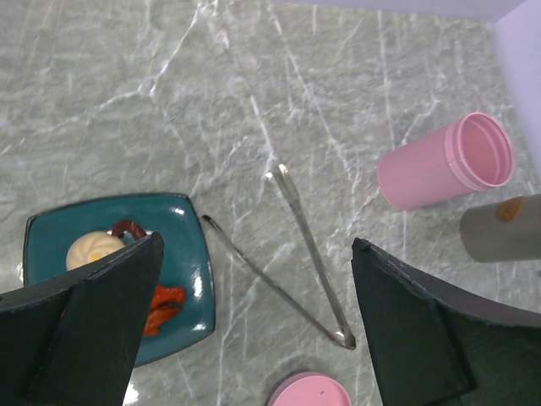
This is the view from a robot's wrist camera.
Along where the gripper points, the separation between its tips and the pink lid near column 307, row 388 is 0.6 cm.
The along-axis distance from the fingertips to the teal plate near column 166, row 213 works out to 15.9 cm.
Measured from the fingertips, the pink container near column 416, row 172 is 40.2 cm away.
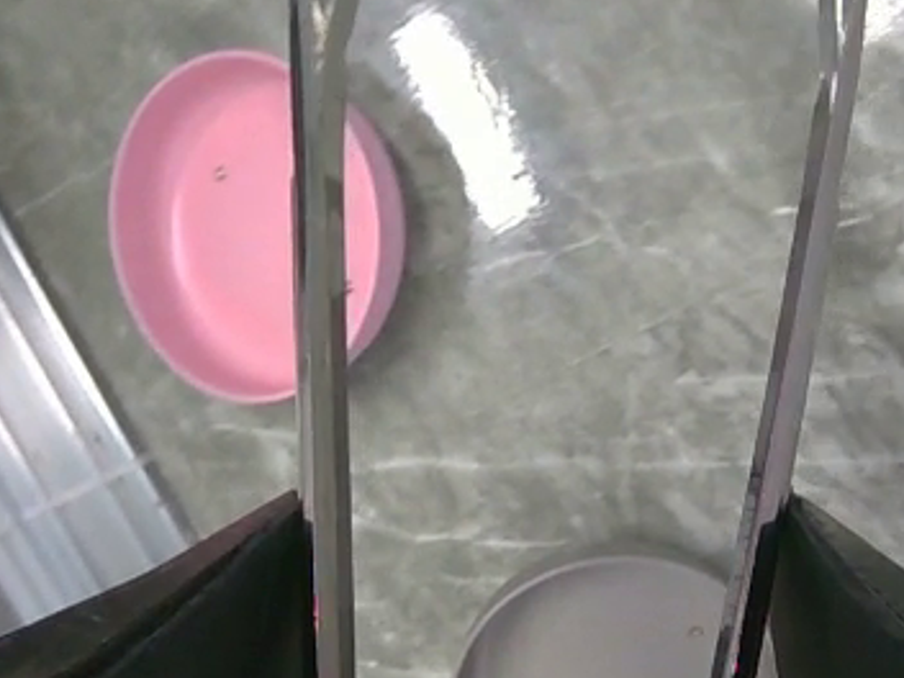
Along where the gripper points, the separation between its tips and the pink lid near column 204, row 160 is 20.2 cm.
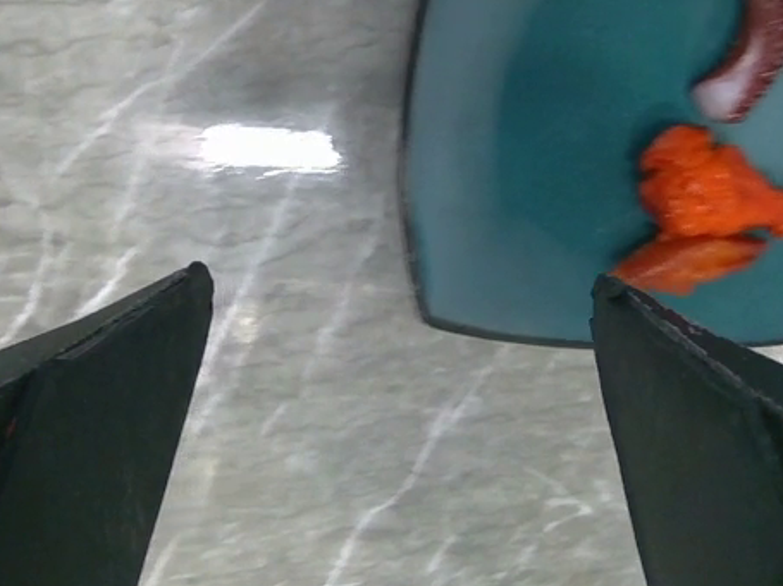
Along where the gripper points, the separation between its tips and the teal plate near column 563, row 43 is 10.1 cm.
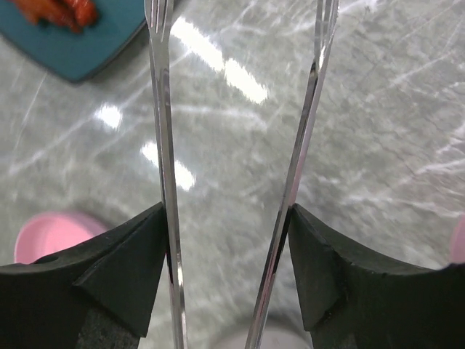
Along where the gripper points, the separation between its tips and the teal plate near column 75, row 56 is 14.0 cm.
